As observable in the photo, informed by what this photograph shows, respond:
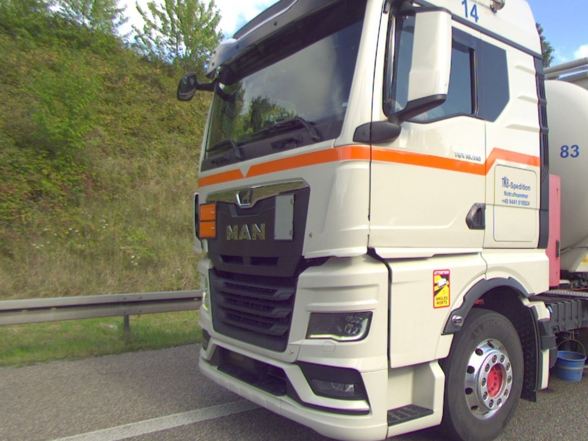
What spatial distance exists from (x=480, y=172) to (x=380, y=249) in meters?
1.10

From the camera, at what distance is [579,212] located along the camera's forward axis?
18.0 feet

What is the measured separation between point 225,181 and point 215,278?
82 cm

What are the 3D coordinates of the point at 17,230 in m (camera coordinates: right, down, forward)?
(-5.77, 0.23, 11.57)

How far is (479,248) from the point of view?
3.62 metres

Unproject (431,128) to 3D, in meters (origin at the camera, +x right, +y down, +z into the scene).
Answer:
(0.91, -0.59, 3.36)

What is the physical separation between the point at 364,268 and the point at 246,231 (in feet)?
4.10

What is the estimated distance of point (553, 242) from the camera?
187 inches

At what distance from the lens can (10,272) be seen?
35.4 feet

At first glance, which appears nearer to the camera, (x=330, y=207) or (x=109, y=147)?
(x=330, y=207)

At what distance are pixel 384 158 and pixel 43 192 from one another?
1185 centimetres

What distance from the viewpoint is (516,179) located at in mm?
3858

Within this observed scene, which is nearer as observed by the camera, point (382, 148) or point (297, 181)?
point (382, 148)

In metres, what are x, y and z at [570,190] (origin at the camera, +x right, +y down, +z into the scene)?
(3.12, -0.33, 5.51)

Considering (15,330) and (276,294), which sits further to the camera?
(15,330)

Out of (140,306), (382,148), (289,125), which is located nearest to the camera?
(382,148)

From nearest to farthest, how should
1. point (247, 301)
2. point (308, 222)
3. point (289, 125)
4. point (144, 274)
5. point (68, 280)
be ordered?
point (308, 222) → point (289, 125) → point (247, 301) → point (68, 280) → point (144, 274)

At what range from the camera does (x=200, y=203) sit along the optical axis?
16.2 feet

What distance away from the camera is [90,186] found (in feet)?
47.2

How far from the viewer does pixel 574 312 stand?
4.69 metres

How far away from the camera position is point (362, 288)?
10.2 ft

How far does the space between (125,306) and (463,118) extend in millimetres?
5868

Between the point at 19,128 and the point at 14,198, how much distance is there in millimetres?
3613
